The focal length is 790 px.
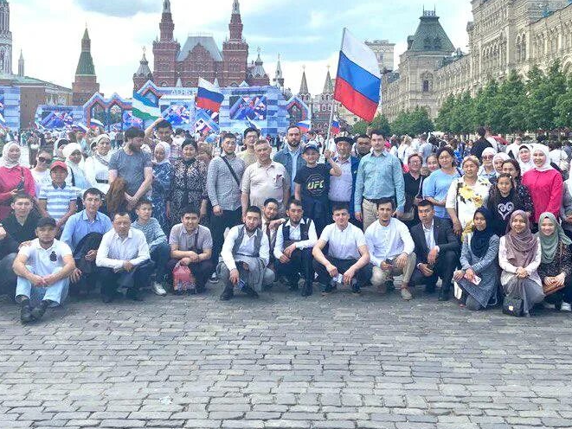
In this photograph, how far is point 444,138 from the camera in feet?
79.8

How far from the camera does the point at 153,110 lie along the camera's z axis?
1283 inches

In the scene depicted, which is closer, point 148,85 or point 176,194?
point 176,194

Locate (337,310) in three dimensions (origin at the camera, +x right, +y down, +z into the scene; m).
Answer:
(0.61, 1.10, 9.33)

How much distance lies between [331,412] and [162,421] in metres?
1.21

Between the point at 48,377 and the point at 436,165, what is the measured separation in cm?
704

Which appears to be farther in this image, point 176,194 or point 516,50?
point 516,50

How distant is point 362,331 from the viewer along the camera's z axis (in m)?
8.29

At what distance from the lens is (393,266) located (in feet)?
33.0

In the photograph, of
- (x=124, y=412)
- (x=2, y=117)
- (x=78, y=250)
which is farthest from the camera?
(x=2, y=117)

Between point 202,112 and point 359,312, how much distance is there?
2662 cm

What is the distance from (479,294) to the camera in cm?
925

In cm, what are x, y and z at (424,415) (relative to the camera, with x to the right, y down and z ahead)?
(101, 144, 583)

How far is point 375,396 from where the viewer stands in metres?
6.23

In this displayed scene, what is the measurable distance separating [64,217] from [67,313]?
2.15 metres

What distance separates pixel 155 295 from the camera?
33.6 feet

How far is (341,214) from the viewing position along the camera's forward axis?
395 inches

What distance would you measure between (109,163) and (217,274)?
2.26 meters

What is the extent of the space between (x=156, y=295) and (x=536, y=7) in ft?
215

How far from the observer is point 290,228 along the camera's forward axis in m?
10.3

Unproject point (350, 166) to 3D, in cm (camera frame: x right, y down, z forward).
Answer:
(93, -70, 1138)

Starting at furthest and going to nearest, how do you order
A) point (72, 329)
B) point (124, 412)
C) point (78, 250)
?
point (78, 250) → point (72, 329) → point (124, 412)

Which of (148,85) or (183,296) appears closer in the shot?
(183,296)
